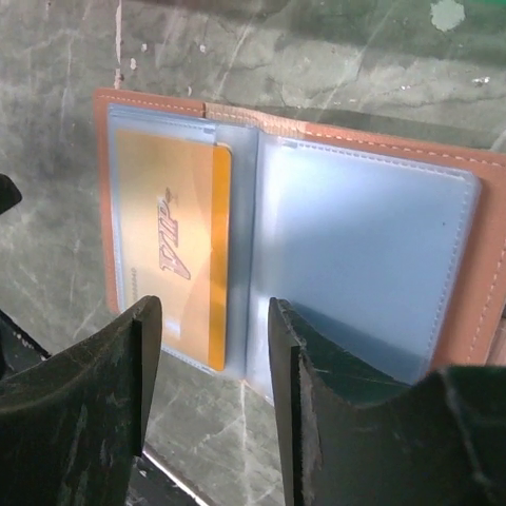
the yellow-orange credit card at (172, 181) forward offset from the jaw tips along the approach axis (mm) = 40
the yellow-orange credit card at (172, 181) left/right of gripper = left
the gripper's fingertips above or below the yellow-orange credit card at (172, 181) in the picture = below
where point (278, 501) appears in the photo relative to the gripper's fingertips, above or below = below
